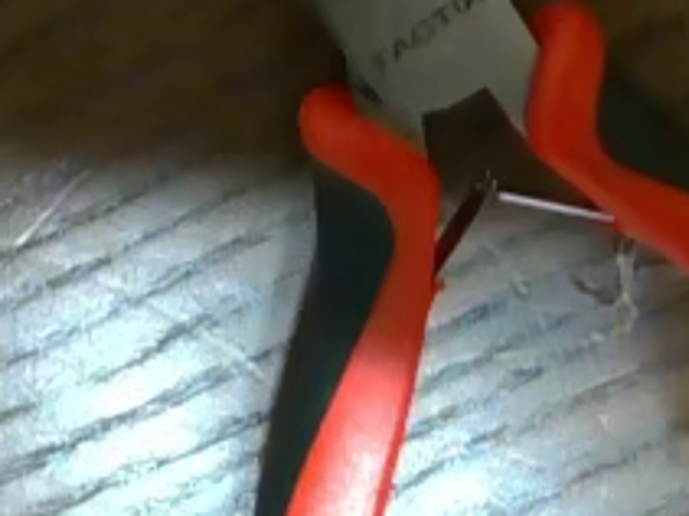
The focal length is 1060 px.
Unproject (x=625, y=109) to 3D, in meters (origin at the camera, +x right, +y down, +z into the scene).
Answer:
(0.022, -0.012, 0.086)

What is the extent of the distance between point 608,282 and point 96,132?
0.050m

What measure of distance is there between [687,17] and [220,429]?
2.31 inches

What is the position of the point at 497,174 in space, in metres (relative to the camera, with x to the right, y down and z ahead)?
(0.013, -0.008, 0.096)

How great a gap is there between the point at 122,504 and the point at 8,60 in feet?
0.158

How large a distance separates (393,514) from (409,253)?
38mm

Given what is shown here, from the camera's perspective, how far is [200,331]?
10.3 cm

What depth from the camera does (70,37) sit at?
0.091 metres

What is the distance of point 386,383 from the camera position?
9.3 centimetres

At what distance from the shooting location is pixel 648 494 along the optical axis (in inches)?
4.51

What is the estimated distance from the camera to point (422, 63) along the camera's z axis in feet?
0.275

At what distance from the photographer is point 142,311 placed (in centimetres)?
10.2

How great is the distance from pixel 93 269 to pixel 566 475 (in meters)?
0.053

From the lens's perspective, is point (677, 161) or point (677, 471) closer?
point (677, 161)

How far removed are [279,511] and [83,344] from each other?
0.025m

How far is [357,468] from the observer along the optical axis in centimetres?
9.6

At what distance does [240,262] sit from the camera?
0.330 ft

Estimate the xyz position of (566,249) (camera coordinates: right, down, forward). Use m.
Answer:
(0.020, -0.001, 0.102)

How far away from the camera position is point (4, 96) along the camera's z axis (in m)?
0.092
